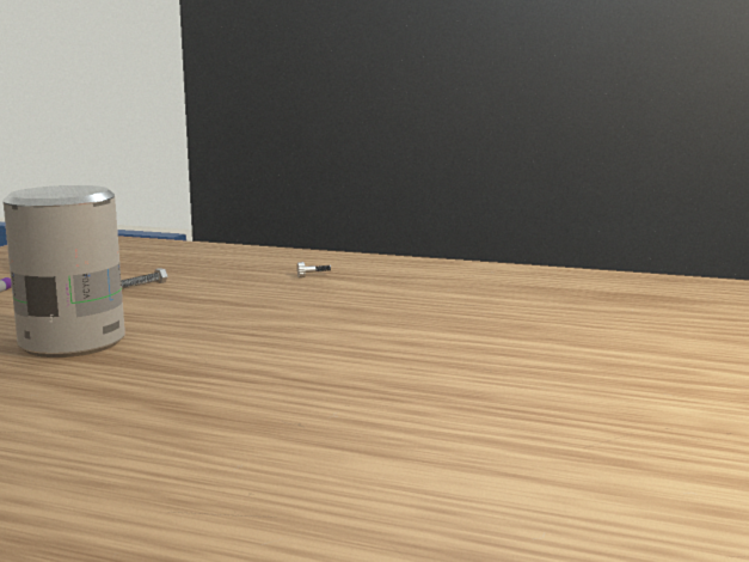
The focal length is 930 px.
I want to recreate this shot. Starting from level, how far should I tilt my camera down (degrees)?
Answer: 14
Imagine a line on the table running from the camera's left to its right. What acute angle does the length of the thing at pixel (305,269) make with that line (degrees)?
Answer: 15
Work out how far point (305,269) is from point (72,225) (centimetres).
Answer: 27.6
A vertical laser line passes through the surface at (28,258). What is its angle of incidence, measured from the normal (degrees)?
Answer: 90
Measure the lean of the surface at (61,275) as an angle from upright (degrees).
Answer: 0
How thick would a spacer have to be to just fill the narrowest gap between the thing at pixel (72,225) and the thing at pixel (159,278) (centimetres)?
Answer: 10.6
